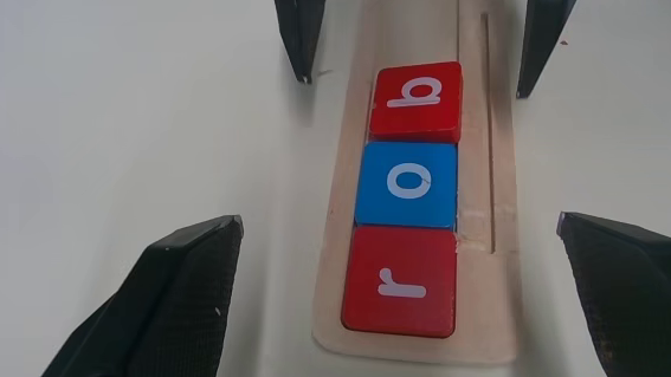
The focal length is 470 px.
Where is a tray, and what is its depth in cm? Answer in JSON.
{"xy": [495, 291], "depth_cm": 12.0}
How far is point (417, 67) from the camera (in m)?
0.15
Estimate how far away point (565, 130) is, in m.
0.15
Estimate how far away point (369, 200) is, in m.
0.13
